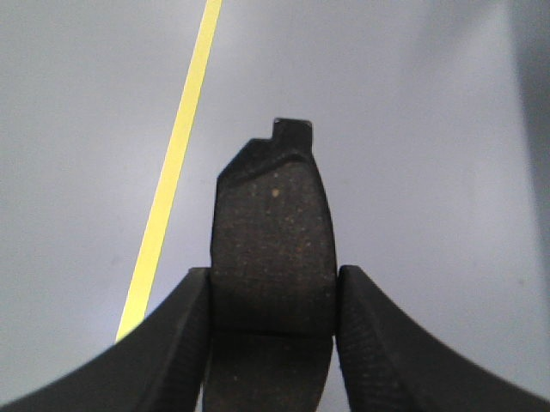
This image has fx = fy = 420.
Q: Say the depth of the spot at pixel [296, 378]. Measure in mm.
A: 110
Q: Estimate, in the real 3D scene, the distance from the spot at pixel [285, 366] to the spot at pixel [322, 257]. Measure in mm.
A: 32
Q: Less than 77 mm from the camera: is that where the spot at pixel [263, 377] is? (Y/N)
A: N
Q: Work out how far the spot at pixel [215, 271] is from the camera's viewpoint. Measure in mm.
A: 107
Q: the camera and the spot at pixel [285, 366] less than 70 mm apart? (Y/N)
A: N
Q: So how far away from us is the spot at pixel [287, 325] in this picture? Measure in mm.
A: 114
